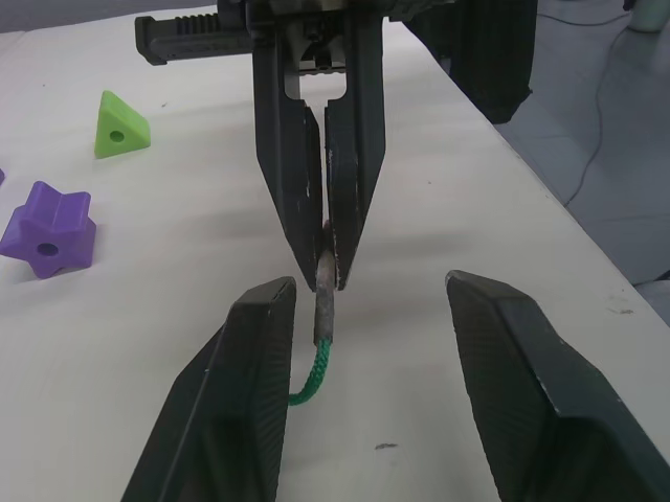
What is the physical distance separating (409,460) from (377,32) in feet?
0.38

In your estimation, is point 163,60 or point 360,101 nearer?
point 360,101

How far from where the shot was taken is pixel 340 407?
0.414 feet

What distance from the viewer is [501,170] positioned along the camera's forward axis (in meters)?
0.21

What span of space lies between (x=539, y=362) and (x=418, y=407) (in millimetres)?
70

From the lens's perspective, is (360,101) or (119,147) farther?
(119,147)

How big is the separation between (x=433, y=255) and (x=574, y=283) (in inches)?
2.09

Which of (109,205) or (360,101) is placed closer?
(360,101)

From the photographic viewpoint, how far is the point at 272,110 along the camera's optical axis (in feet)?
0.35

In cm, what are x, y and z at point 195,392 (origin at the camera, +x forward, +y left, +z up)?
(6.4, 2.2, -2.2)

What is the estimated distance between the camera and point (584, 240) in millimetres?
170

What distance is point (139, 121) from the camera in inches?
10.18

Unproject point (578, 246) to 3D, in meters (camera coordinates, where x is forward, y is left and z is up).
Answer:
(0.168, -0.100, 0.001)

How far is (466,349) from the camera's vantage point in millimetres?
87

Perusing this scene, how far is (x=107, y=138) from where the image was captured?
0.24m

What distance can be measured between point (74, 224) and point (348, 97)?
0.13 meters

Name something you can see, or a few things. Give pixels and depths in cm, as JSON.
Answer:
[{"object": "light green wedge", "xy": [118, 124], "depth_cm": 24.3}]

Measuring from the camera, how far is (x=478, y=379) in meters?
0.08
